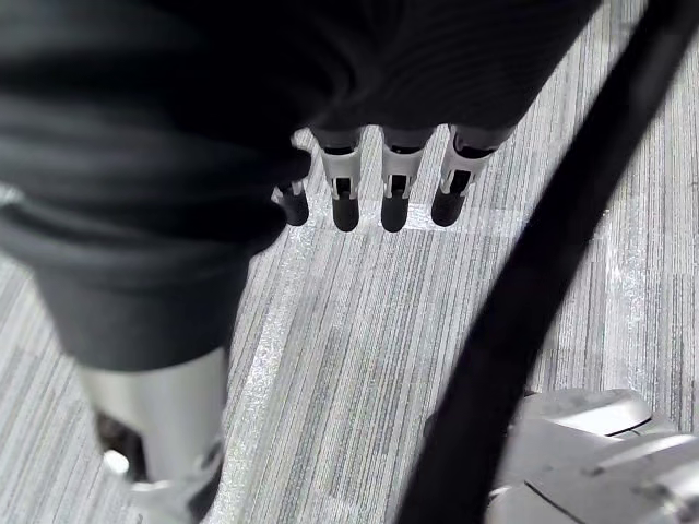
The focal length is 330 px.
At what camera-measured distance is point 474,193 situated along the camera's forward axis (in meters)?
0.618

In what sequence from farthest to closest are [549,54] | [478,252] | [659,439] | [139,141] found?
[478,252] > [659,439] > [549,54] > [139,141]

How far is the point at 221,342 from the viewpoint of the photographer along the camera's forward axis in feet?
0.237

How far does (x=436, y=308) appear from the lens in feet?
1.872

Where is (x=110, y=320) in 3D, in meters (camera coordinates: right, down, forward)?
(-0.040, 0.008, 0.057)

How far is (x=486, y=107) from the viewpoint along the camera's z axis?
8.1 centimetres

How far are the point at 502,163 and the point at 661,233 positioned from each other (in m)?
0.271

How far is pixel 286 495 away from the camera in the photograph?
0.536m

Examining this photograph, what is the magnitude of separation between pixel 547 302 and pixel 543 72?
133mm

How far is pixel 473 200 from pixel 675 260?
31.4cm

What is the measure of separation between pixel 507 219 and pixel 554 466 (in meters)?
0.477

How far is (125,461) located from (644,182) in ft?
2.494

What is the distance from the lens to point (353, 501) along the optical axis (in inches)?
20.01

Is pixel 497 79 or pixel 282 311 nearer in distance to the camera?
pixel 497 79

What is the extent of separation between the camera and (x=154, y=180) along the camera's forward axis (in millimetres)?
51

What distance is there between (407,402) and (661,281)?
429 millimetres

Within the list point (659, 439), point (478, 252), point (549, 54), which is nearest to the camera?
point (549, 54)

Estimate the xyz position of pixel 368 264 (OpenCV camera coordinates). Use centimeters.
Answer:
(5.2, -1.9, 62.8)

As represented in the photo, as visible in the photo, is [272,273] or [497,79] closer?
[497,79]

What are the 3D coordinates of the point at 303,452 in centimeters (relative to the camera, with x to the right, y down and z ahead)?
(-6.4, 29.8, 55.1)

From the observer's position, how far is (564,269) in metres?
0.191

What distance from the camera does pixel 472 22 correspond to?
2.39 inches

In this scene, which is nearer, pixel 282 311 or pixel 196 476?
pixel 196 476
